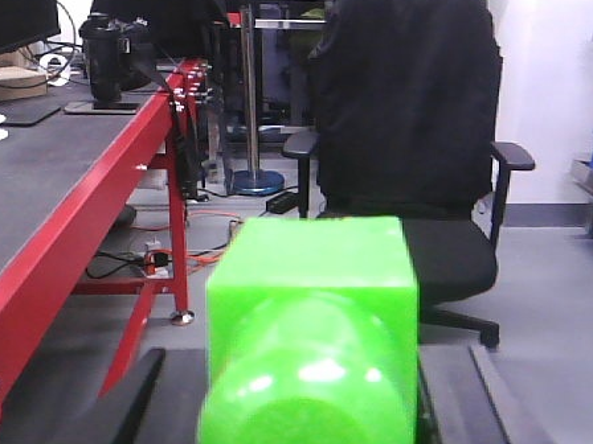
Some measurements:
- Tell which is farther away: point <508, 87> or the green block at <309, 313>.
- The more distant is point <508, 87>.
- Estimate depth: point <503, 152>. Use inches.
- I'd estimate 66.2 inches.
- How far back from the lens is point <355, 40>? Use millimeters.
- About 1833 millimeters.
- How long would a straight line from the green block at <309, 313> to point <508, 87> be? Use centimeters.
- They're about 273.3 centimeters apart.
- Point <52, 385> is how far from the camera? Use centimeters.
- 176.7 centimeters or so.
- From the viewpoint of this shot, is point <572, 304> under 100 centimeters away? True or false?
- false
